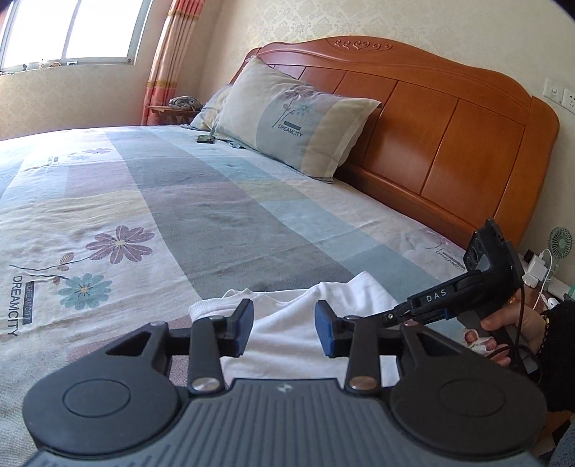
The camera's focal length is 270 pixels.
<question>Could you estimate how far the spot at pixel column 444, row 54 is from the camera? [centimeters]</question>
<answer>~73.6 cm</answer>
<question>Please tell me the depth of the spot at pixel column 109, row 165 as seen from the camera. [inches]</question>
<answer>~23.1 in</answer>
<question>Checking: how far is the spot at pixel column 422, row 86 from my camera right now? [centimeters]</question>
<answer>~76.1 cm</answer>
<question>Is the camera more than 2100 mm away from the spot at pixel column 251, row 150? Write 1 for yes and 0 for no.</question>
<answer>0</answer>
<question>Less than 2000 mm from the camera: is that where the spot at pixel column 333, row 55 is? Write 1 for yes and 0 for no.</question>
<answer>1</answer>
